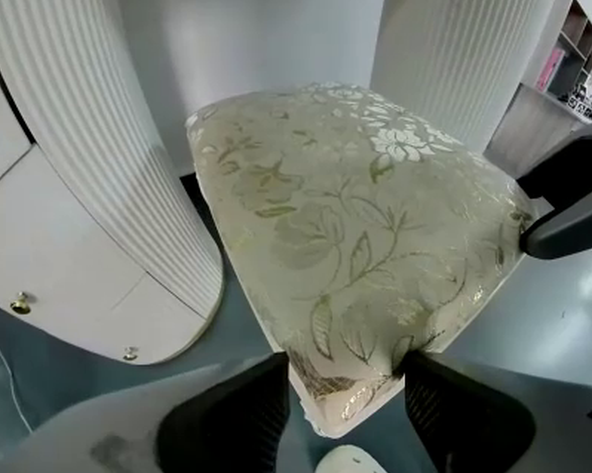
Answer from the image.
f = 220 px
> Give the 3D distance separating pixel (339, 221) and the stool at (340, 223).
0.1 cm
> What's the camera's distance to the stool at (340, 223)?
10.6 cm
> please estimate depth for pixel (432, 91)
27.1 cm
